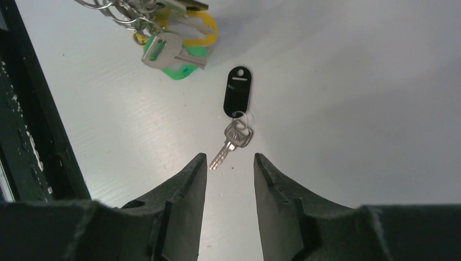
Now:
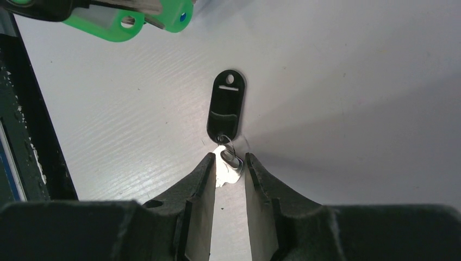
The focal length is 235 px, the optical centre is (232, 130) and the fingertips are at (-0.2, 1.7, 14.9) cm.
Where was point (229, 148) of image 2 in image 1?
[241, 121]
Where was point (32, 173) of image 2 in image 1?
[24, 162]
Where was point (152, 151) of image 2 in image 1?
[170, 128]
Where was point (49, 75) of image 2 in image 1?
[61, 66]
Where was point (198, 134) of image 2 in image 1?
[215, 112]
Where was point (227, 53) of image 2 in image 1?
[238, 55]
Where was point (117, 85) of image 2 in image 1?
[137, 76]
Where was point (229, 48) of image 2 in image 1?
[239, 51]
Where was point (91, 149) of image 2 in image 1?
[105, 132]
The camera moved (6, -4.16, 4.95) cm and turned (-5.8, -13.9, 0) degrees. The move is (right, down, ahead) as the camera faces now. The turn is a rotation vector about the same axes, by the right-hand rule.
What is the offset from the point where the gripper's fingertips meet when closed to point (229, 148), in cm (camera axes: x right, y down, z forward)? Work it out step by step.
Same point in image 1: (241, 121)
Lens distortion: small
With the camera's turn undone = (241, 121) rotated by (5.8, 13.9, 0) degrees = (300, 96)
Disparity in x = 300 - 229 = 71 px
Pixels from centre = 300 - 232 = 68 px
Depth = (focal length * move right - pixels from centre * move ahead) / disparity = (235 * 6 - 68 * 4.95) / 71 = (1410 - 336.6) / 71 = 1073.4 / 71 = 15.1 cm
Right of the camera = (x - centre x) * depth / focal length = (229 - 232) * 15.1 / 235 = -0.2 cm
Down from the camera = (y - centre y) * depth / focal length = (148 - 130) * 15.1 / 235 = 1.2 cm
Offset = (right, down, depth) - fingertips = (-0.2, 1.2, 15.1) - (-0.2, 1.7, 14.9) = (0.0, -0.5, 0.2) cm
Is that point where the fingertips would close? maybe
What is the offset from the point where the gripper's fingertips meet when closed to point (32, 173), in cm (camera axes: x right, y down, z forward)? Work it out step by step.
Same point in image 1: (24, 162)
Lens distortion: small
With the camera's turn undone = (24, 162) rotated by (5.8, 13.9, 0) degrees = (110, 135)
Disparity in x = 110 - 32 = 78 px
Pixels from centre = 110 - 232 = -122 px
Depth = (focal length * move right - pixels from centre * move ahead) / disparity = (235 * 6 - (-122) * 4.95) / 78 = (1410 - (-603.9)) / 78 = 2013.9 / 78 = 25.8 cm
Right of the camera: about -22.4 cm
Down from the camera: about 4.8 cm
Offset = (right, down, depth) - fingertips = (-22.4, 4.8, 25.8) - (-0.2, 1.7, 14.9) = (-22.2, 3.1, 10.9) cm
Is that point where the fingertips would close? no
